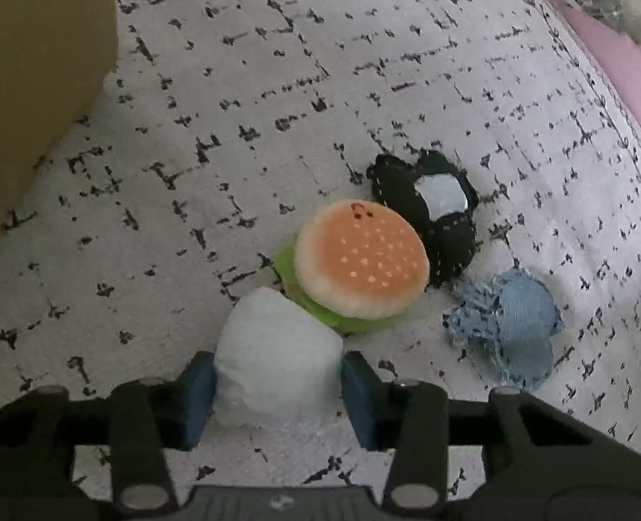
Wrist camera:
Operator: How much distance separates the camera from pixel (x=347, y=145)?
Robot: 22.8 cm
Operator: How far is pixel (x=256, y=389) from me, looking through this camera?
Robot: 13.2 cm
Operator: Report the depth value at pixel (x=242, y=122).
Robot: 21.0 cm
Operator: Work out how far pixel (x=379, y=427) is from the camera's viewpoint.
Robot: 9.7 cm
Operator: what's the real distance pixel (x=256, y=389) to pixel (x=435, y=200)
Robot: 12.6 cm
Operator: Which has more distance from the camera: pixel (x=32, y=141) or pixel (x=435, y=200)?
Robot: pixel (x=435, y=200)
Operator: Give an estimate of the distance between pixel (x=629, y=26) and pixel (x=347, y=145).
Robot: 56.0 cm
